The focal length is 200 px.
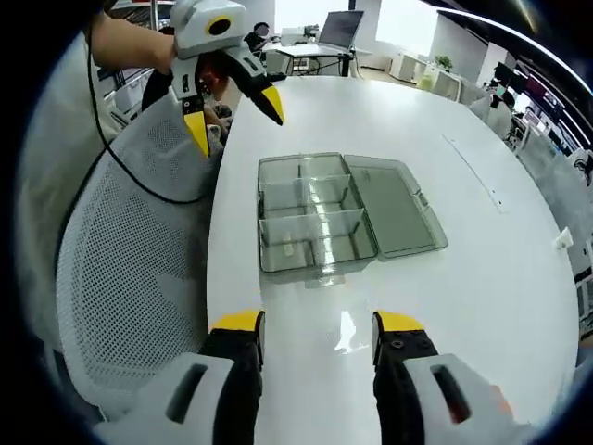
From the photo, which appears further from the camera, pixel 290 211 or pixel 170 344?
pixel 290 211

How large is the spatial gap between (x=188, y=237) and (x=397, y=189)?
31.6 cm

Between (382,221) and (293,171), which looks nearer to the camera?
(382,221)

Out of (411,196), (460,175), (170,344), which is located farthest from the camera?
(460,175)

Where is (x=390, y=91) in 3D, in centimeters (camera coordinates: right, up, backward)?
(32.1, 53.6, -59.8)

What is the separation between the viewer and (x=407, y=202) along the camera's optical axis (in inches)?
10.24

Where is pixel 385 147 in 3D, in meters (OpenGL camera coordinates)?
(0.156, 0.160, -0.359)

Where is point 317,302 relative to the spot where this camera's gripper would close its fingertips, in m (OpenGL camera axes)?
(-0.004, -0.029, -0.075)

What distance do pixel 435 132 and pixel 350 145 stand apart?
0.315 metres

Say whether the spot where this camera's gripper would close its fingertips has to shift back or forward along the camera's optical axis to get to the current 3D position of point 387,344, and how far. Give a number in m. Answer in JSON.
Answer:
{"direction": "back", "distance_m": 0.059}

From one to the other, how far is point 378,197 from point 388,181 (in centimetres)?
4.4

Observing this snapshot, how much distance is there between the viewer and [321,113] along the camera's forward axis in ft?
1.405

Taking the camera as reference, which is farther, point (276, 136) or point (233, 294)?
point (276, 136)

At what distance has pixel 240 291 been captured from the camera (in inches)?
8.07

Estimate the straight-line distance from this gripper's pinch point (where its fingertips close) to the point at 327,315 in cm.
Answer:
7.9

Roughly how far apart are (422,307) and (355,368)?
0.109 meters

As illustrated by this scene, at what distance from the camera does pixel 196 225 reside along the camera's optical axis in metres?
0.263

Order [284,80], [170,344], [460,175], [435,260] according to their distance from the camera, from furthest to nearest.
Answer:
[284,80], [460,175], [435,260], [170,344]

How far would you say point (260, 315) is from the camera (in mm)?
97

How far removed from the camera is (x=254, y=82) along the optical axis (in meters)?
0.172

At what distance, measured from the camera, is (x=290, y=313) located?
19.5 centimetres

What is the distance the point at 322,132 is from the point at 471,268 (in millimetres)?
377

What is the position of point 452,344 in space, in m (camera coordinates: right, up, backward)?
(0.182, -0.153, -0.165)

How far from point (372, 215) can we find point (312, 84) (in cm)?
59.7

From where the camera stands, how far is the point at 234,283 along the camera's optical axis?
210 mm

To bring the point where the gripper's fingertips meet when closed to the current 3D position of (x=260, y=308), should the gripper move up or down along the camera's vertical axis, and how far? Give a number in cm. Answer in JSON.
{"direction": "down", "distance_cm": 3.6}

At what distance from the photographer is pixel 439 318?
0.186 m
